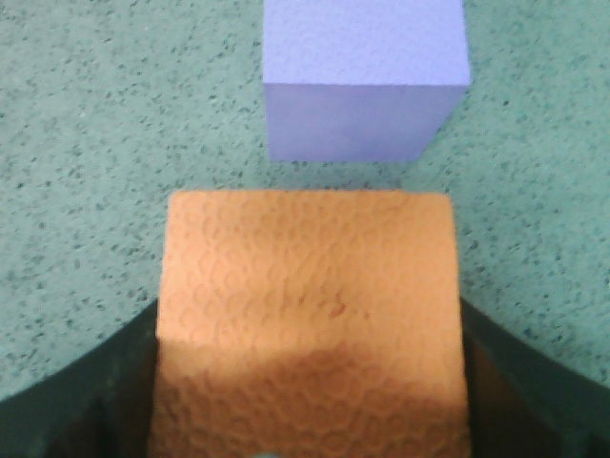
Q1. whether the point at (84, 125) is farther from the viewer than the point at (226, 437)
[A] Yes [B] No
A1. A

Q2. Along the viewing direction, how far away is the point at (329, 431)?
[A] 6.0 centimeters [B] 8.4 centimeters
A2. B

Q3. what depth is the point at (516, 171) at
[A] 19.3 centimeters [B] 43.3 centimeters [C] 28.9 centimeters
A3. A

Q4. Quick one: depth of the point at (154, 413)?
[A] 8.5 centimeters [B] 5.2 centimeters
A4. A

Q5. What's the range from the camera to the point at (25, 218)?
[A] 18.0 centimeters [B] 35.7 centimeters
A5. A

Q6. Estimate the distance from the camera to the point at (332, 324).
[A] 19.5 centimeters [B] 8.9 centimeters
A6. B

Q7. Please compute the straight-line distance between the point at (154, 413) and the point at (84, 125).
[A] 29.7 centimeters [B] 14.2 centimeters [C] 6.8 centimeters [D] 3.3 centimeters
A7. B

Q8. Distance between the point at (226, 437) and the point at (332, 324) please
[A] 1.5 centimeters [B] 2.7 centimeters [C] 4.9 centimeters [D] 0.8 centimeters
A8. B

